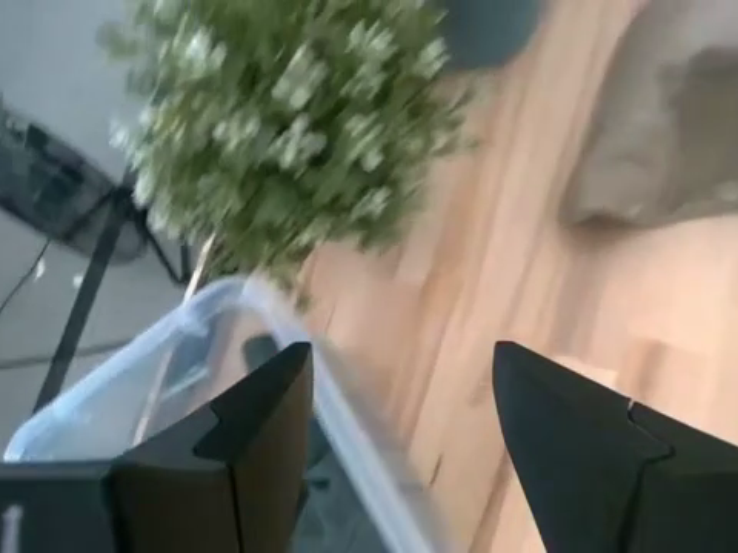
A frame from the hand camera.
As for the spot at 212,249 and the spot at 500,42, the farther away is the spot at 500,42.
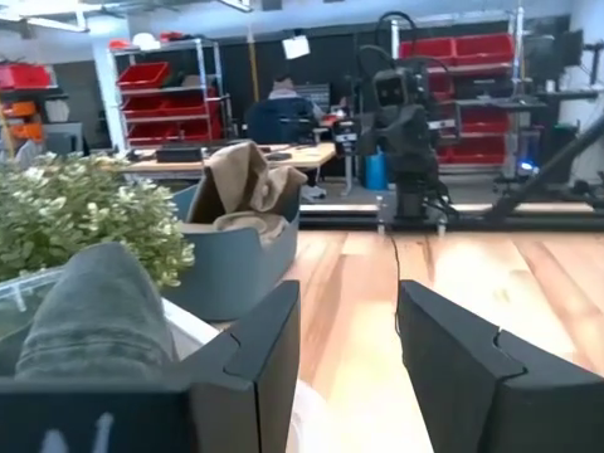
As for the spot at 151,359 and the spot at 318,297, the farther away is the spot at 318,297.
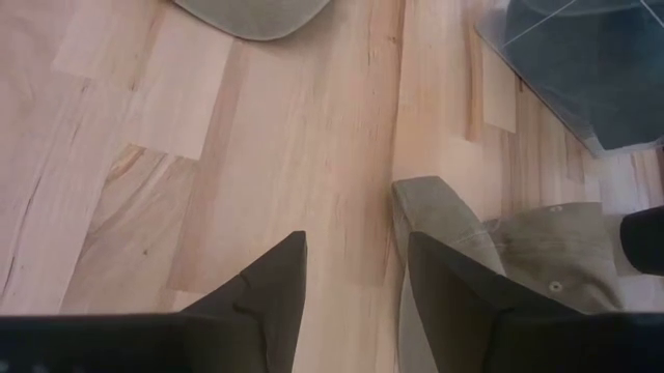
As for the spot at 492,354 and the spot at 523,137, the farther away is the spot at 523,137.
